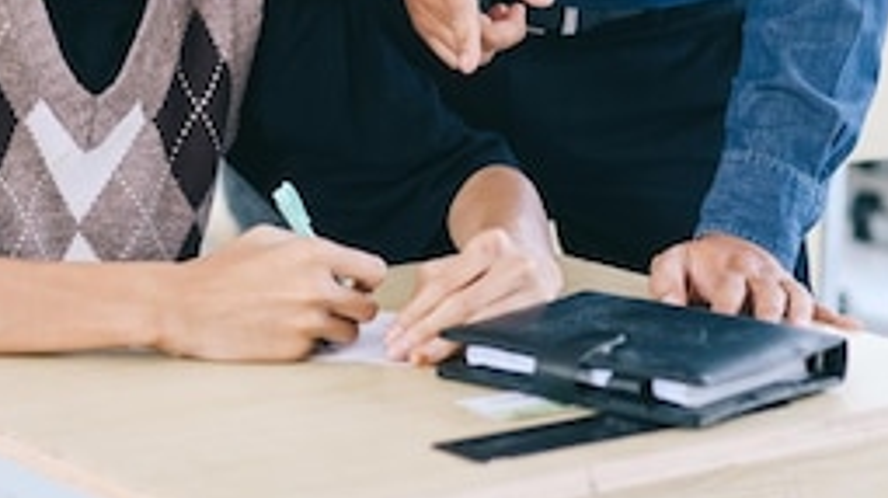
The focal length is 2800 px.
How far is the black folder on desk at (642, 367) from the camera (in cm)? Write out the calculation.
Edges: (456, 329), (820, 391)
Physical span ≈ 20.3 cm
Span in pixels = √((820 - 456)² + (391 - 329)²) = 369 px
Distance = focal length × physical span / span in pixels = 2800 × 20.3 / 369 = 154.0 cm
